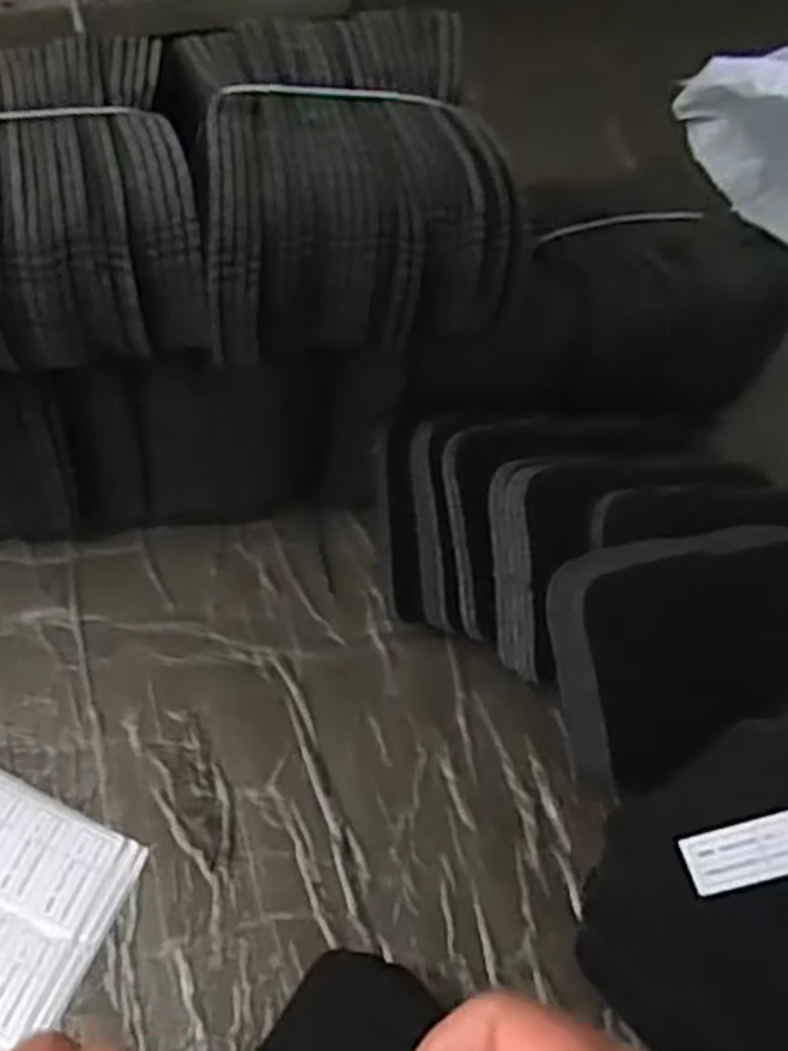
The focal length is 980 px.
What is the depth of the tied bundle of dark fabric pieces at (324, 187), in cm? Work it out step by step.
Edges: (319, 19), (382, 348)
Real span ≈ 13.4 cm
Span in pixels = sqrt((382 - 319)^2 + (348 - 19)^2) = 335 px
Depth = focal length * real span / span in pixels = 980 * 13.4 / 335 = 39.2 cm
